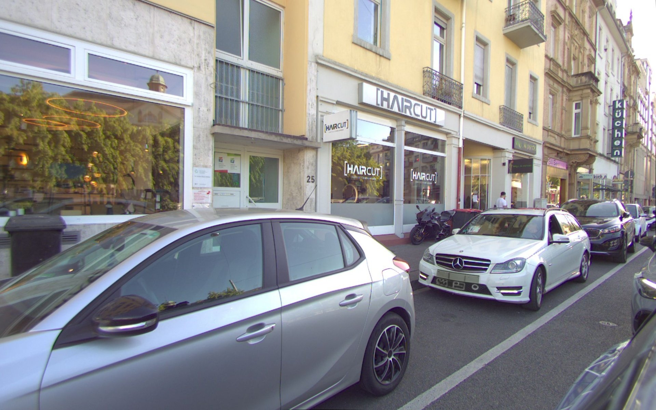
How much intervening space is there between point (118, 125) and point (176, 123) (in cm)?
573

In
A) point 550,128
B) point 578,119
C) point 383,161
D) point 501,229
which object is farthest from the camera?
point 578,119

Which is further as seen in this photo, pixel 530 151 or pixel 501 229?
pixel 530 151

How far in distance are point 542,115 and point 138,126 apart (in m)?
18.9

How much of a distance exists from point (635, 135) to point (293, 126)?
142 feet

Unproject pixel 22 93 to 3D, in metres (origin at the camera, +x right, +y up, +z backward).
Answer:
(-6.70, 2.31, -7.55)

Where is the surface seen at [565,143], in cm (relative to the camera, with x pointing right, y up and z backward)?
(1462, 335, -2047)

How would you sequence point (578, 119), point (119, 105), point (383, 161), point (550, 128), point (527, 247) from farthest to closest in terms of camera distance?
point (578, 119) → point (550, 128) → point (383, 161) → point (119, 105) → point (527, 247)

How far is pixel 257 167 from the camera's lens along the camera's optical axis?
945 centimetres

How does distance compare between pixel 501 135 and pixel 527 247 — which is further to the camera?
pixel 501 135

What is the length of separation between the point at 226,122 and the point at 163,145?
2.20m

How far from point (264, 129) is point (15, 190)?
6.61 meters

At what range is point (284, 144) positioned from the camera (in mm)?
7655

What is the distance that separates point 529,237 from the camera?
539 cm

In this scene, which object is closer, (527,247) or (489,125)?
(527,247)

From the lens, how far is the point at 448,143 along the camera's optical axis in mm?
12101

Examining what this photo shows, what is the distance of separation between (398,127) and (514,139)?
8.39 meters

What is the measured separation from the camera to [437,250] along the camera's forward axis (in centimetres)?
553

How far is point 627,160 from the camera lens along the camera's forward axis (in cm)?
3523

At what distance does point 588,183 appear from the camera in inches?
1004

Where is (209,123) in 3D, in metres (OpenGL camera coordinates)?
(-2.10, 1.37, -6.21)

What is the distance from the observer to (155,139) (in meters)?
8.05

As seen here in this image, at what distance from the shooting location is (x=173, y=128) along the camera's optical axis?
23.1ft
